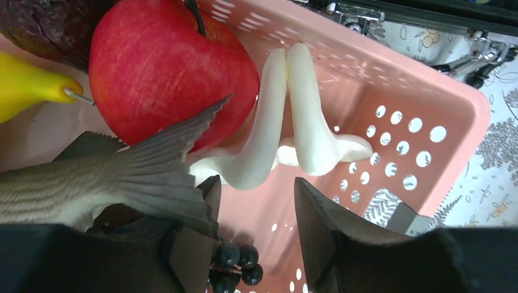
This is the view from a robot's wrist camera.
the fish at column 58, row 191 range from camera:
99 mm.
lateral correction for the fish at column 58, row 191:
Left.
